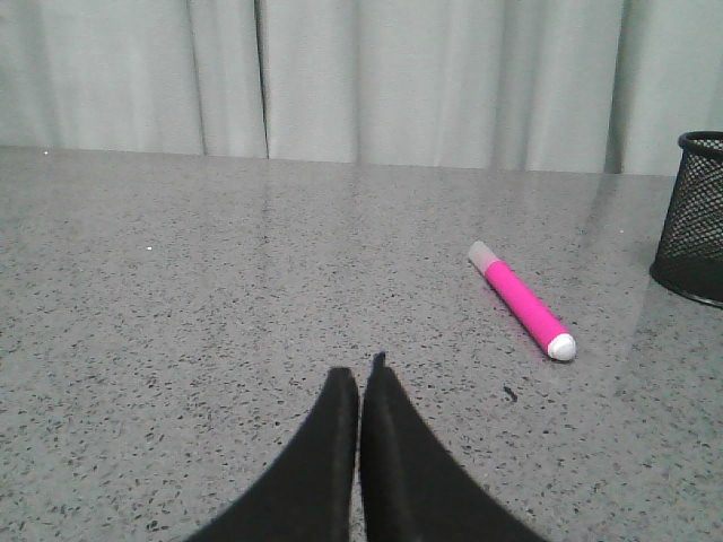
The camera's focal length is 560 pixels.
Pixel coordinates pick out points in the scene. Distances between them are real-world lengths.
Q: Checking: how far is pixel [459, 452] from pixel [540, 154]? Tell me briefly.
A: Just about 500 mm.
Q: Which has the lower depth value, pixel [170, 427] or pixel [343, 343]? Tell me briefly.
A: Pixel [170, 427], by the look of it.
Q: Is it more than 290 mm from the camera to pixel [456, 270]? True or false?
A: true
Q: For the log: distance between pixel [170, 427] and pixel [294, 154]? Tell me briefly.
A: Roughly 459 mm in a straight line.
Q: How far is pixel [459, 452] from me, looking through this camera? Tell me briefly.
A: Maybe 229 mm.
